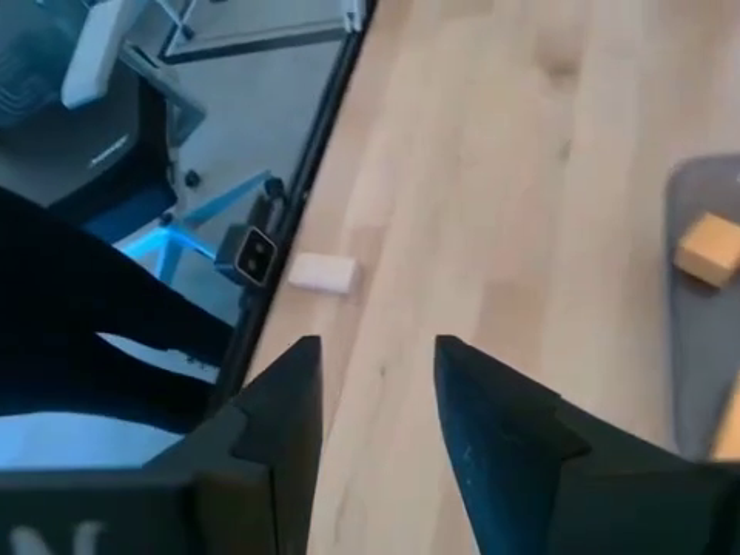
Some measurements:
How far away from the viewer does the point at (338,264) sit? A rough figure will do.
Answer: 443 millimetres
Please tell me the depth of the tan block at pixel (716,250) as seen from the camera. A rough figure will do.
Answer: 320 millimetres
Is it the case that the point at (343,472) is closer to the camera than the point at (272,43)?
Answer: yes
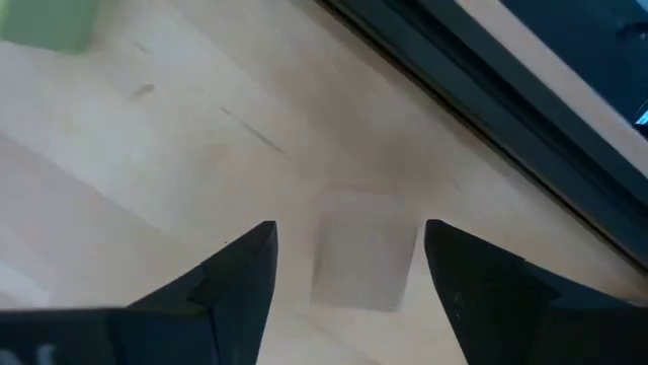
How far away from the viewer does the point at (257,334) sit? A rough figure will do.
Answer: 82 millimetres
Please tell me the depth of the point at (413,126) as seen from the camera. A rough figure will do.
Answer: 114 millimetres
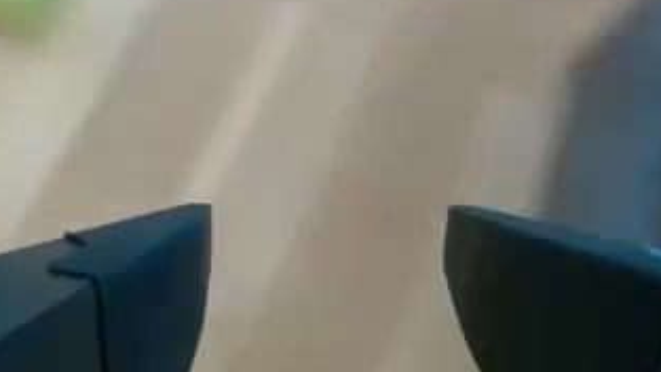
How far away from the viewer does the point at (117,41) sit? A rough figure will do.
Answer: 272 millimetres
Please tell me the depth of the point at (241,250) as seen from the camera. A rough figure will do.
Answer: 265 millimetres
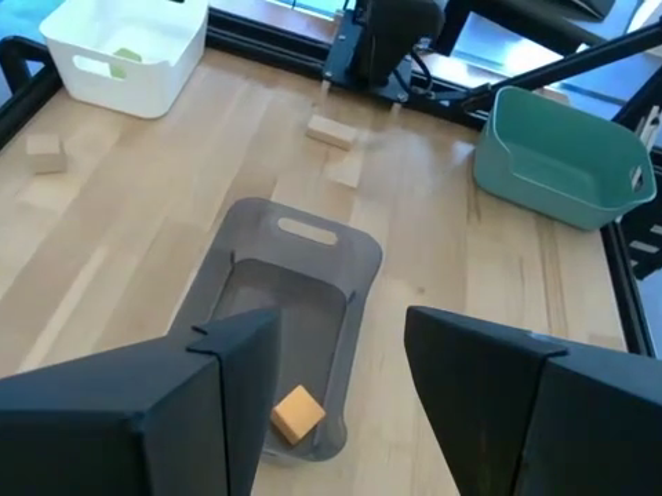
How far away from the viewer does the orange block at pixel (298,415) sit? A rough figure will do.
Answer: 345 millimetres
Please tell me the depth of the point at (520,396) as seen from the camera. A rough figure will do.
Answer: 67 millimetres
